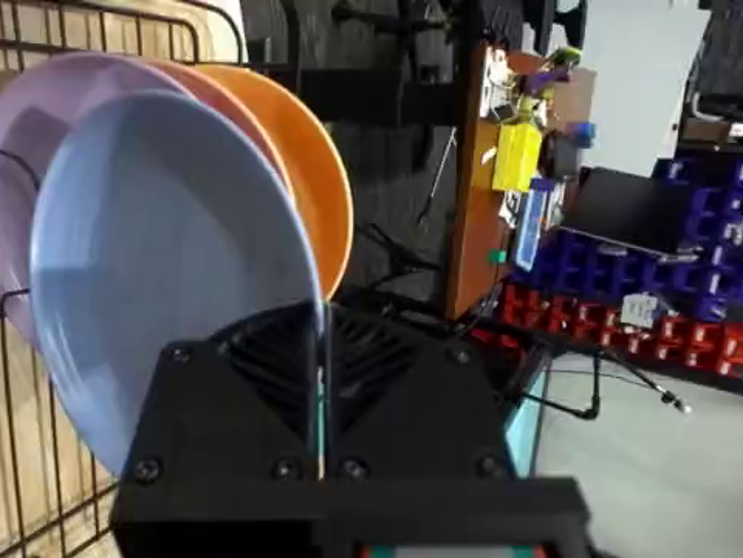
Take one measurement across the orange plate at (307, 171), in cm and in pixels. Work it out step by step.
Actual size ≈ 12.3 cm
Opposite edges: (243, 68), (349, 255)
Size in pixels = √((349 - 243)² + (255 - 68)²) = 215 px
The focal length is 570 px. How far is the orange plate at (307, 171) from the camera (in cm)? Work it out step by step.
Distance = focal length · actual size / size in pixels = 570 · 12.3 / 215 = 32.6 cm
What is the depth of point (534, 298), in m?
4.215
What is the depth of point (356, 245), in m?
2.785
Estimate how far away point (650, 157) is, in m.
3.352
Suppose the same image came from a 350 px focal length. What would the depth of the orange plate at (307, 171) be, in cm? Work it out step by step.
Distance = focal length · actual size / size in pixels = 350 · 12.3 / 215 = 20.0 cm
